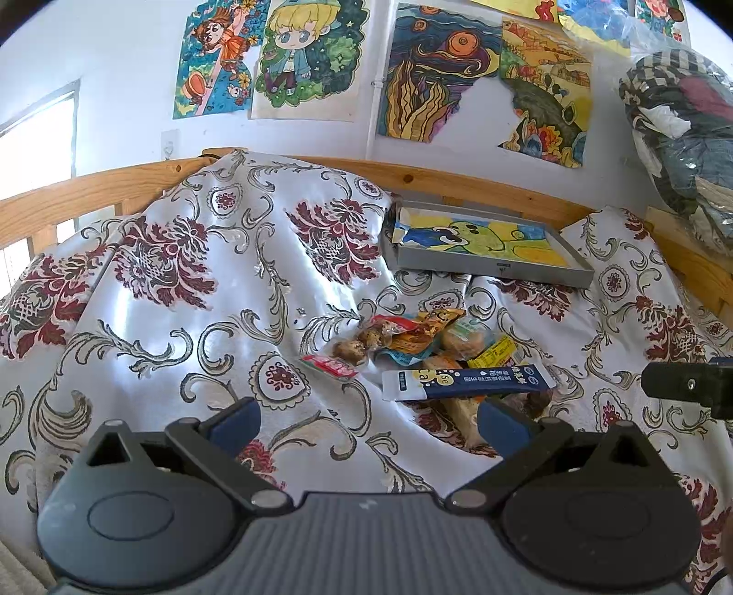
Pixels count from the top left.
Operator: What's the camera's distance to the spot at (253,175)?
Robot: 492 mm
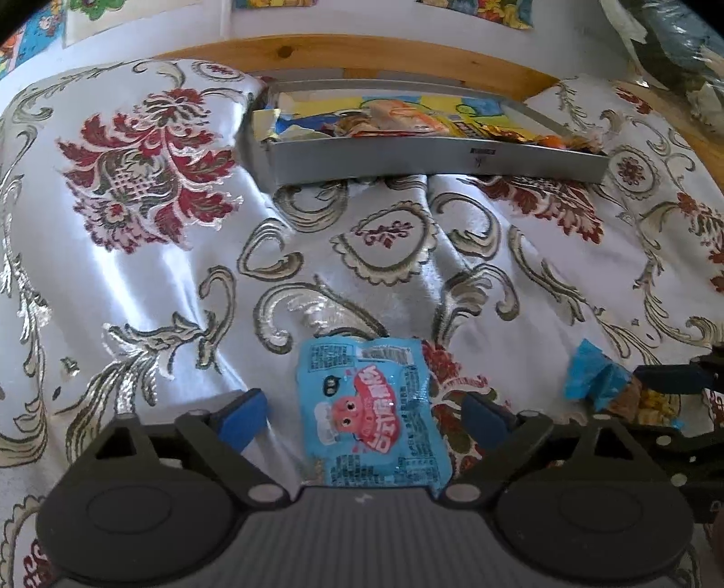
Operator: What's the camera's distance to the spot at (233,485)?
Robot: 61 mm
